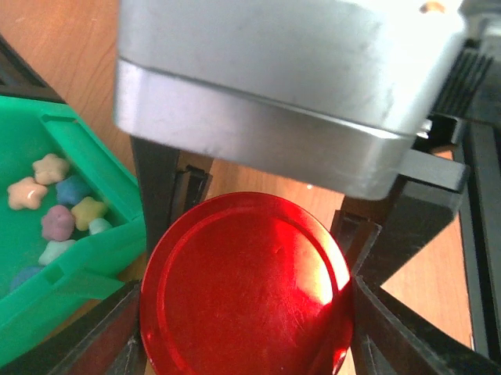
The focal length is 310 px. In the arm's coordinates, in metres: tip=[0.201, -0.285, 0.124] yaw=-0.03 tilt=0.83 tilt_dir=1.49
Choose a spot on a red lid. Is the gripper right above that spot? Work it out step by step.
Red lid: at (244, 276)
Where the gripper would land: (249, 299)
Gap right in the image ≈ -0.002 m
Gap up in the image ≈ 0.006 m
Image right, in the arm's axes = (cos(yaw), sin(yaw)) = (cos(-0.03), sin(-0.03)) = (1.000, -0.030)
Image up, in the arm's axes = (-sin(yaw), cos(yaw)) = (0.030, 1.000)
Move = gap right × image right + gap up × image up = -0.002 × (1.000, -0.030) + 0.006 × (0.030, 1.000) = (-0.002, 0.006) m
New position = tip + move = (0.201, -0.285) + (-0.002, 0.006) = (0.199, -0.279) m
Length of the move = √((-0.002)² + 0.006²) = 0.006 m
Lined up (within 0.02 m)? 0.006 < 0.02, so yes
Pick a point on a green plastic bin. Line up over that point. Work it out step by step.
Green plastic bin: at (37, 128)
Where the gripper would land: (249, 299)
Gap right in the image ≈ -0.135 m
Gap up in the image ≈ 0.107 m
Image right, in the arm's axes = (cos(yaw), sin(yaw)) = (cos(-0.03), sin(-0.03)) = (1.000, -0.030)
Image up, in the arm's axes = (-sin(yaw), cos(yaw)) = (0.030, 1.000)
Move = gap right × image right + gap up × image up = -0.135 × (1.000, -0.030) + 0.107 × (0.030, 1.000) = (-0.132, 0.111) m
New position = tip + move = (0.201, -0.285) + (-0.132, 0.111) = (0.069, -0.174) m
Length of the move = √((-0.132)² + 0.111²) = 0.172 m
Lined up before moving (within 0.02 m)? 0.172 ≥ 0.02, so no
